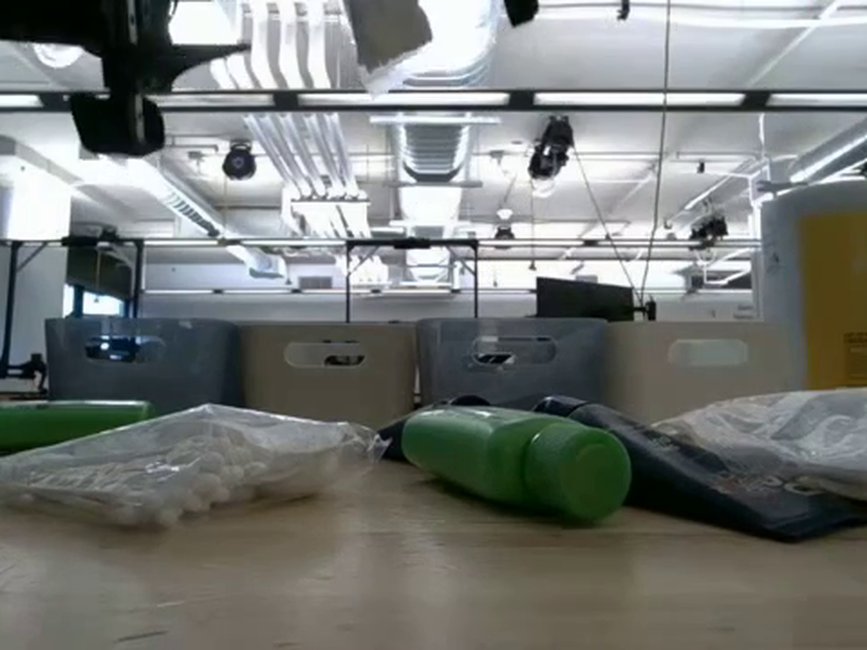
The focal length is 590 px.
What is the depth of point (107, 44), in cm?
37.7
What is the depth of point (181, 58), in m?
0.378
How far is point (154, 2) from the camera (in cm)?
44.4
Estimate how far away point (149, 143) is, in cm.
41.8
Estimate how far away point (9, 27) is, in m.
0.372
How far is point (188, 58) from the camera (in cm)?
38.2
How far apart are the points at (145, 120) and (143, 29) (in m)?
0.071
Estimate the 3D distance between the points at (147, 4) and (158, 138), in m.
0.101
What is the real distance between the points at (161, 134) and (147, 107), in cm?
2.0
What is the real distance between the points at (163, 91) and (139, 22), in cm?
6.8
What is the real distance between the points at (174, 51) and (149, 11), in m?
0.100
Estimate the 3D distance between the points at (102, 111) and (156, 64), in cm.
4.6
